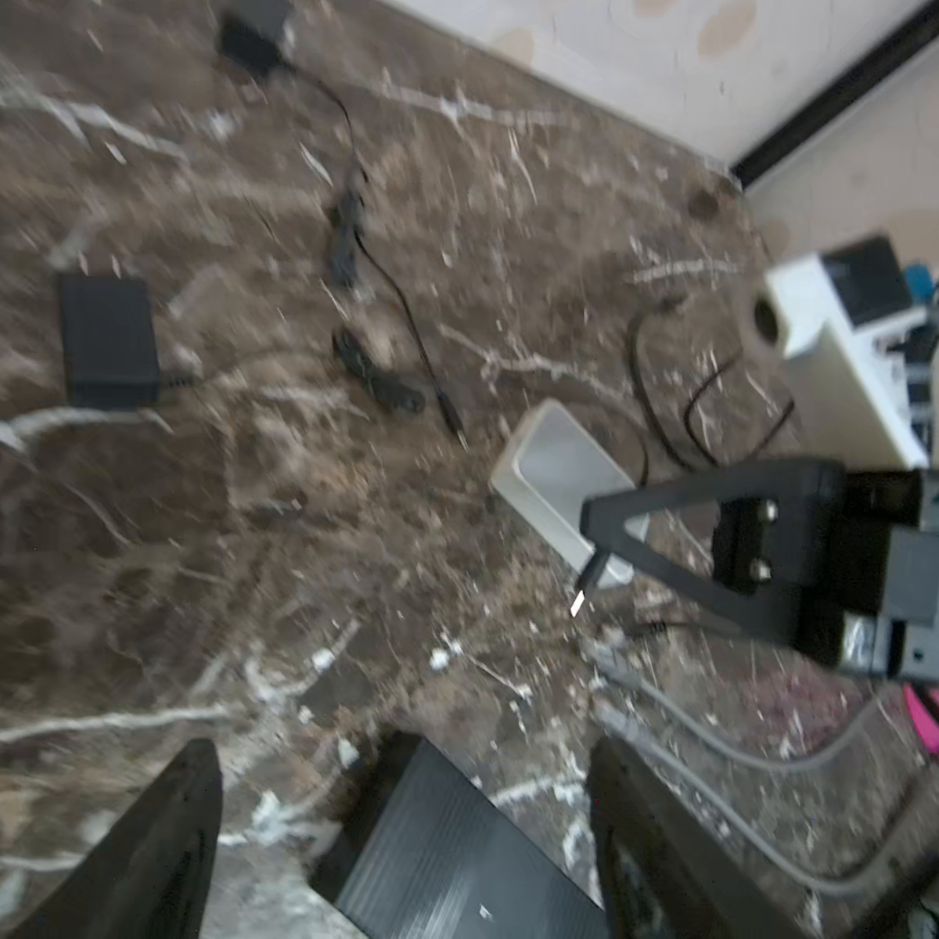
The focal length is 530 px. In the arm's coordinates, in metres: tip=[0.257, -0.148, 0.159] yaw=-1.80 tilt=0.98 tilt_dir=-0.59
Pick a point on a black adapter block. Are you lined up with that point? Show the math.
Black adapter block: at (112, 366)
Where the gripper would land, going straight down: (225, 744)
Gap right in the picture ≈ -0.070 m
Gap up in the picture ≈ 0.140 m
Picture right, in the arm's axes = (cos(yaw), sin(yaw)) = (cos(-1.80), sin(-1.80)) = (-0.227, -0.974)
Picture up, in the arm's axes = (-sin(yaw), cos(yaw)) = (0.974, -0.227)
Move = gap right × picture right + gap up × picture up = -0.070 × (-0.227, -0.974) + 0.140 × (0.974, -0.227) = (0.152, 0.036) m
Target = tip + move = (0.257, -0.148) + (0.152, 0.036) = (0.409, -0.112) m
Length of the move = √(0.152² + 0.036²) = 0.156 m
Lined up (within 0.02 m)? 0.156 ≥ 0.02, so no
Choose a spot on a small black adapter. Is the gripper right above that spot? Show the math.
Small black adapter: at (258, 37)
Where the gripper would land, going straight down: (225, 744)
Gap right in the picture ≈ -0.035 m, ignoring height (the point only appears right of the landing spot because of the viewpoint)
Gap up in the picture ≈ 0.365 m
Picture right, in the arm's axes = (cos(yaw), sin(yaw)) = (cos(-1.80), sin(-1.80)) = (-0.227, -0.974)
Picture up, in the arm's axes = (-sin(yaw), cos(yaw)) = (0.974, -0.227)
Move = gap right × picture right + gap up × picture up = -0.035 × (-0.227, -0.974) + 0.365 × (0.974, -0.227) = (0.363, -0.049) m
Target = tip + move = (0.257, -0.148) + (0.363, -0.049) = (0.620, -0.197) m
Length of the move = √(0.363² + (-0.049)²) = 0.366 m
Lined up (within 0.02 m)? 0.366 ≥ 0.02, so no
